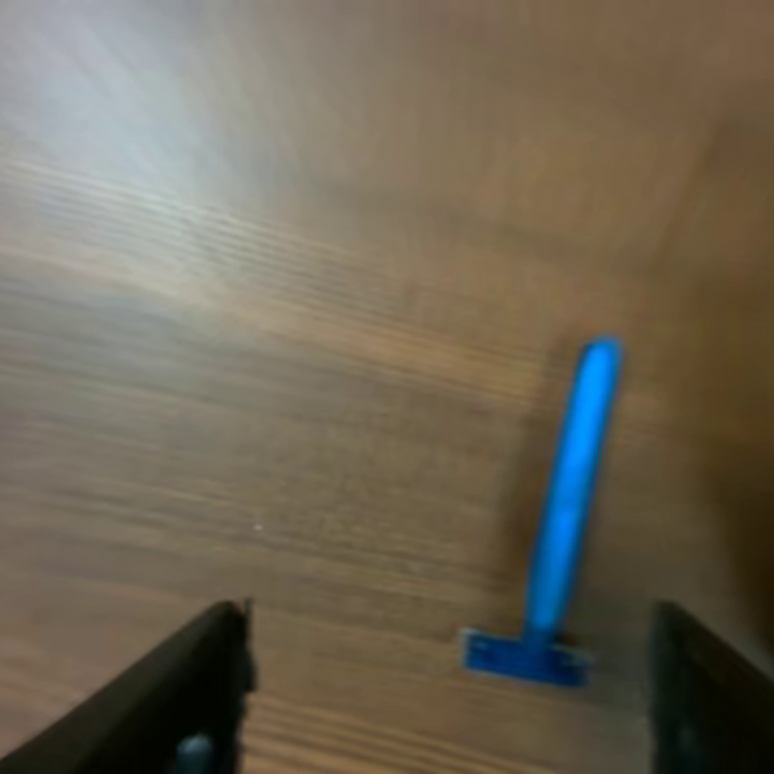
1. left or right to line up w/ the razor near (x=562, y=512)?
right
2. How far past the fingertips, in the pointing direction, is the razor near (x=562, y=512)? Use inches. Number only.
5
